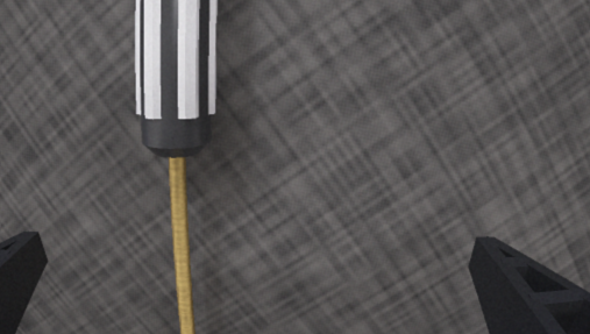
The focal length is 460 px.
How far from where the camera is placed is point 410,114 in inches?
4.60

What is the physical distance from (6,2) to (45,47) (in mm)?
21

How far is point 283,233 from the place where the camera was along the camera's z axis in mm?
128

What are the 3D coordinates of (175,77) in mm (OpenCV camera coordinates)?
(-27, -20, 100)

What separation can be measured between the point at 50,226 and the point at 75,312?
1.26 inches

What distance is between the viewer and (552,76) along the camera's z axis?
111mm

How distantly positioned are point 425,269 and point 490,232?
22mm

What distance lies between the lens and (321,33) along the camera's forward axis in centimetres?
11.3

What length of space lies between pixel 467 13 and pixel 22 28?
124 millimetres

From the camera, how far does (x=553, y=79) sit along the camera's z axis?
11.2cm

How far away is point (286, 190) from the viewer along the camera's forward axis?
0.12 metres

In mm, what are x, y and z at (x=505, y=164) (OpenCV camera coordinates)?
(58, -1, 119)

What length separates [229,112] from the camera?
0.12 meters

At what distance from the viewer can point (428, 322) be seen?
13.3cm
